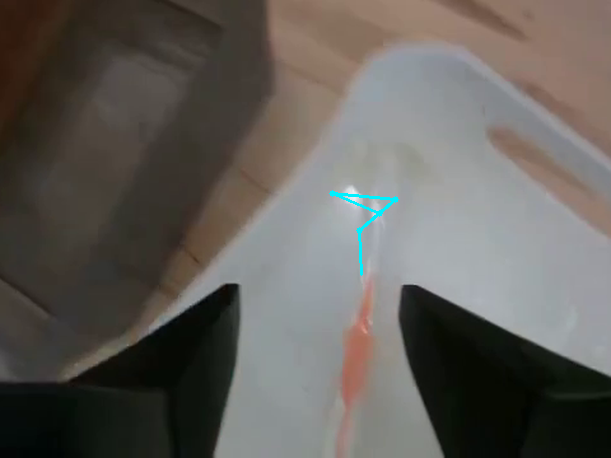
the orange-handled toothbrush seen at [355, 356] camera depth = 193 mm.
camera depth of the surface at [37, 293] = 211 mm.
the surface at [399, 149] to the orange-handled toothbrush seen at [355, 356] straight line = 100 mm.
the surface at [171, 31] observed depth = 216 mm.
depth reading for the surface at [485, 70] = 201 mm.
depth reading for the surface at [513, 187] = 195 mm.
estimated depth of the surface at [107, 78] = 218 mm.
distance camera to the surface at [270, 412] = 193 mm.
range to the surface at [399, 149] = 201 mm.
